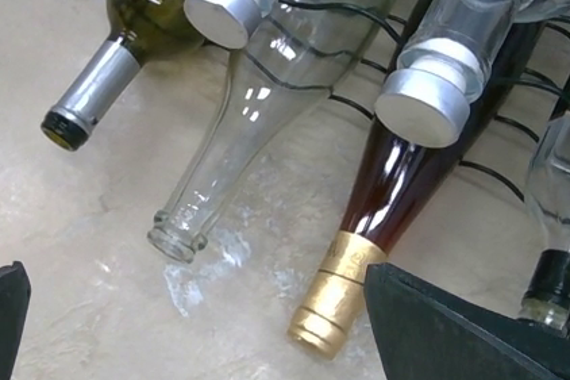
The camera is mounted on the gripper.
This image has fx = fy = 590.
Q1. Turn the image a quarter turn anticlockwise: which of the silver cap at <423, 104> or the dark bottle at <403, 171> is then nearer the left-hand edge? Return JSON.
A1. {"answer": "the silver cap"}

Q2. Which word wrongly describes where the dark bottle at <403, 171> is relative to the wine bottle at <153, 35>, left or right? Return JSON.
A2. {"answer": "left"}

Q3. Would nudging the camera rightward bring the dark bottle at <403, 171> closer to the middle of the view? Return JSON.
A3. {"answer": "yes"}

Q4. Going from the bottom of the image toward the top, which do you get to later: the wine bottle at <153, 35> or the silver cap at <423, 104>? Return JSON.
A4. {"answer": "the wine bottle"}

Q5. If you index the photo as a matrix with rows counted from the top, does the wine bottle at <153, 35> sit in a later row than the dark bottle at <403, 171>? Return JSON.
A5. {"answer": "no"}

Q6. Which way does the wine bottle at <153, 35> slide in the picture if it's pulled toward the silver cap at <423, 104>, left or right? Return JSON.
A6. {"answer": "right"}

